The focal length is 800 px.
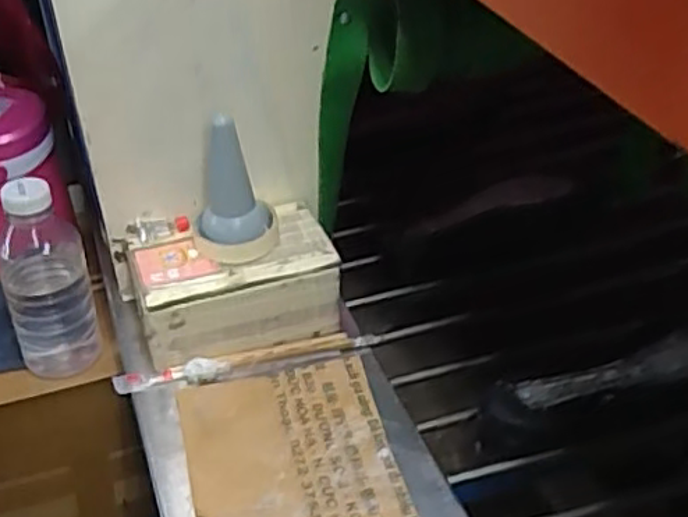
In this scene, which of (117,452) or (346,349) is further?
(117,452)

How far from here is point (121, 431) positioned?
37.41 inches

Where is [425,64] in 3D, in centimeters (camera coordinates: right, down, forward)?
(7.5, -18.4, 79.1)

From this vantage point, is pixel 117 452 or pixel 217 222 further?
pixel 117 452

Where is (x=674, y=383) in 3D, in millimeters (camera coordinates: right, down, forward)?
(297, 115, 764)

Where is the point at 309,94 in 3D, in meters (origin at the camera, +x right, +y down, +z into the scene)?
(-0.035, -0.160, 0.793)

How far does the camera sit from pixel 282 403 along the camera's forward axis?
0.74m

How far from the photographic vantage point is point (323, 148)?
869 millimetres

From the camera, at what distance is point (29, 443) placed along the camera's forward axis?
90.5 centimetres

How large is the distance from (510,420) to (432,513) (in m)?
0.12

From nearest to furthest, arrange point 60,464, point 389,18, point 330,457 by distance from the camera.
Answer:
point 330,457 < point 389,18 < point 60,464

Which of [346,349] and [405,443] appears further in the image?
[346,349]

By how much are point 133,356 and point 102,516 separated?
0.935 feet

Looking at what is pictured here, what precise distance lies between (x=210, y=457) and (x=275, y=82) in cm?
35.8

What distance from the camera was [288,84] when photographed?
0.78 meters

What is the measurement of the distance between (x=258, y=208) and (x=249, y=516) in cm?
29.9

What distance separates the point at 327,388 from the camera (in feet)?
2.48

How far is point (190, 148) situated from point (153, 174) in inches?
1.90

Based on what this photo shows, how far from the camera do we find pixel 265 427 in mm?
714

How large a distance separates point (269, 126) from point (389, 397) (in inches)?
11.54

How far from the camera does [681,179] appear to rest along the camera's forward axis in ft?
3.63

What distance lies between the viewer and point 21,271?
852mm

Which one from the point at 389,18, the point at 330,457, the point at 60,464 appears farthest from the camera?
the point at 60,464
